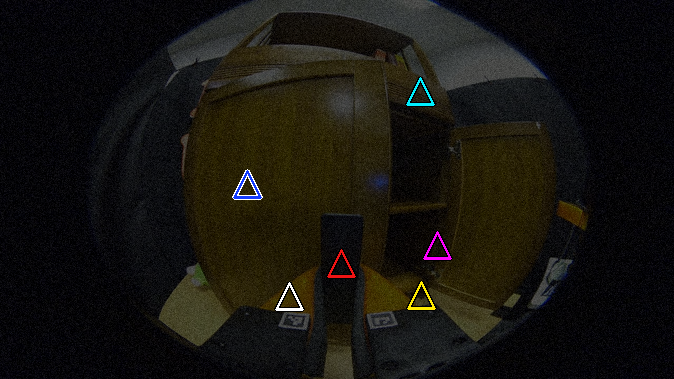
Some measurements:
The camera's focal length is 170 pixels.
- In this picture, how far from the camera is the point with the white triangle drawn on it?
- around 8.4 cm
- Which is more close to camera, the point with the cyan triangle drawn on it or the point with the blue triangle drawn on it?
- the point with the blue triangle drawn on it
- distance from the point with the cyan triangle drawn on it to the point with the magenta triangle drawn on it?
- around 47.4 cm
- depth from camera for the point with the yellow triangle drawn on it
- around 41.9 cm
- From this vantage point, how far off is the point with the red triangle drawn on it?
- around 11.5 cm
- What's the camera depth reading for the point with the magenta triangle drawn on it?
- around 40.6 cm
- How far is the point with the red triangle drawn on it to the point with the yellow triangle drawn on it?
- around 54.4 cm
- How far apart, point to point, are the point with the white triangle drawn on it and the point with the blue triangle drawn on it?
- around 14.6 cm
